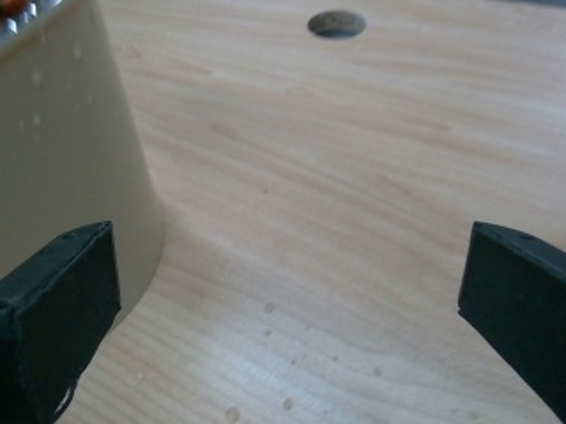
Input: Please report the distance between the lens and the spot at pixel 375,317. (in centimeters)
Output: Approx. 17.7 cm.
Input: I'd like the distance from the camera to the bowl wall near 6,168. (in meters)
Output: Approx. 0.101 m.
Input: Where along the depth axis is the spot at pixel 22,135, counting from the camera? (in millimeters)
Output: Approx. 101 mm.
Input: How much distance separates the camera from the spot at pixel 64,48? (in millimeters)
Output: Approx. 104 mm.
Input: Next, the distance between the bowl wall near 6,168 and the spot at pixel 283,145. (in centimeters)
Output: Approx. 16.7 cm.
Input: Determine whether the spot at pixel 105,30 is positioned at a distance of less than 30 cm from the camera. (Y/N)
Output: Y.
